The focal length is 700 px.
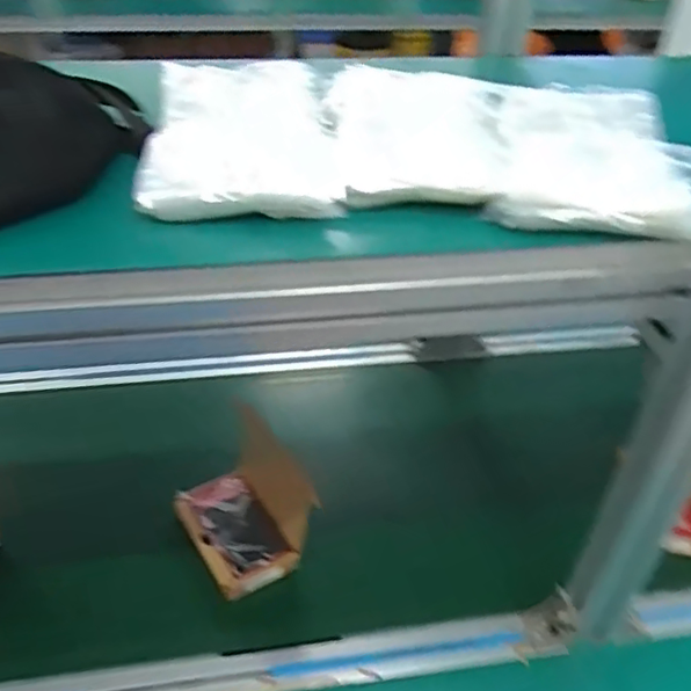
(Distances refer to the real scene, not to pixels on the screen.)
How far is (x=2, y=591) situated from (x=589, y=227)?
2.139 ft

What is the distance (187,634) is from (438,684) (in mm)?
239

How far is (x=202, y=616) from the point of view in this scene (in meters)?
0.674

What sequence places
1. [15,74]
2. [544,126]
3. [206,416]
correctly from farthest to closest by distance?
[206,416] > [544,126] > [15,74]

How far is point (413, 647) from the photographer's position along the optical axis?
0.661 meters

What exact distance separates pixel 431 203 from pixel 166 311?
0.182 m

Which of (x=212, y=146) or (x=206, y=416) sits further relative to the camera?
(x=206, y=416)

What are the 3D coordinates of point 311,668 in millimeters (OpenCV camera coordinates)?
(-32, 297, 642)

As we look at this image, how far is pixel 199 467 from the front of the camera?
0.797m

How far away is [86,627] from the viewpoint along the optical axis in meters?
0.672

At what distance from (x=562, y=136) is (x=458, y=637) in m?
0.466

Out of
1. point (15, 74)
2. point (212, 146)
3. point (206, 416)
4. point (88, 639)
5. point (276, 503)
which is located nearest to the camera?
point (15, 74)

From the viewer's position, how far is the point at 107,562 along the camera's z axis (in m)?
0.726

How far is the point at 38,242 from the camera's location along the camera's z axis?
418 mm

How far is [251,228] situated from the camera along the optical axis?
0.432 m

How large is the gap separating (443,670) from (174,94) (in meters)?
0.550

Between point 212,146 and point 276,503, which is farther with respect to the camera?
point 276,503

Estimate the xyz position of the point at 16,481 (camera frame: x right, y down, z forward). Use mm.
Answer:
(-382, 158, 806)

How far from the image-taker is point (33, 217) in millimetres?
418

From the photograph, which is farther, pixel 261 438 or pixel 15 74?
pixel 261 438

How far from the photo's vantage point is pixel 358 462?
33.53 inches

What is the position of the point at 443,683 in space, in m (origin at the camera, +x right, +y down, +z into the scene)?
(0.089, 0.308, 0.637)

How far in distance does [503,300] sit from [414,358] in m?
0.573
